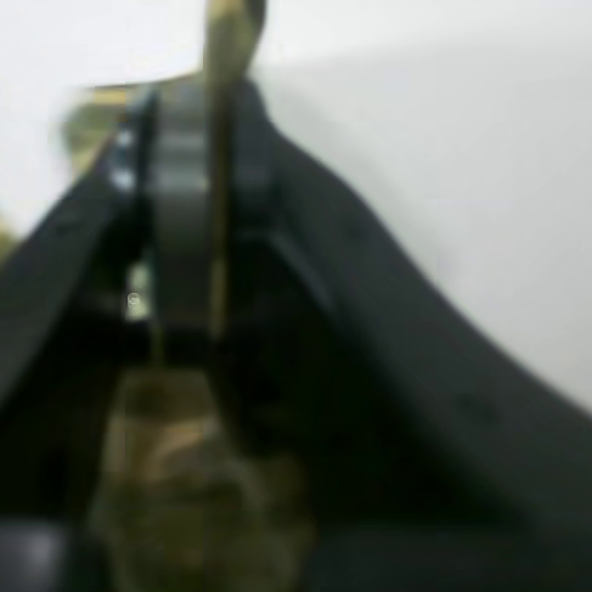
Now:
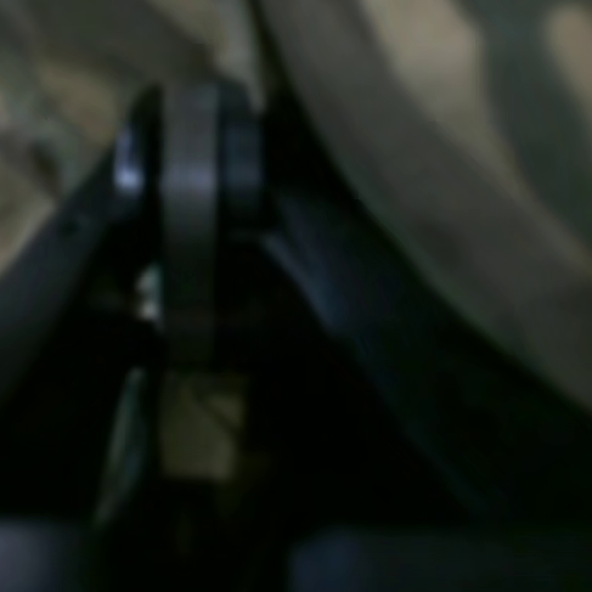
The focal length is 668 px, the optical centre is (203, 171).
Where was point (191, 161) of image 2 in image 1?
moved
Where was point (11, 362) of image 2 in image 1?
on the gripper
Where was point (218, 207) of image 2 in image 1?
moved
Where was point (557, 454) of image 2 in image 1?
on the gripper
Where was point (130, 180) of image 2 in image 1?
on the gripper
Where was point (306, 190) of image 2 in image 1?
on the gripper
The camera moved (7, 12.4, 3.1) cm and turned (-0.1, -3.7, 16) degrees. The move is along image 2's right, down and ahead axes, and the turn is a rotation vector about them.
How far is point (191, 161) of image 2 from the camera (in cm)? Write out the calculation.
In image 1: it moved, so can't triangulate
Depth by eye ≈ 9.3 cm
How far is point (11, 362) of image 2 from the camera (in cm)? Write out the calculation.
In image 1: it moves with the camera, so can't triangulate
Depth by eye ≈ 6.4 cm
